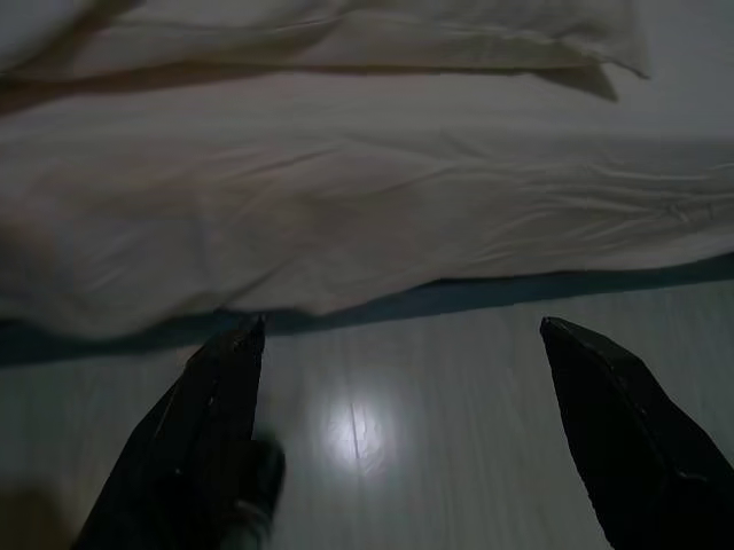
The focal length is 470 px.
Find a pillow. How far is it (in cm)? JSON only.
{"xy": [291, 33], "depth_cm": 24.5}
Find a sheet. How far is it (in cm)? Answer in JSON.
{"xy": [174, 191], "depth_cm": 28.6}
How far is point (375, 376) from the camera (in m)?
0.67
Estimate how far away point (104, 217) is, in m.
0.29
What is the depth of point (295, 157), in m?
0.29
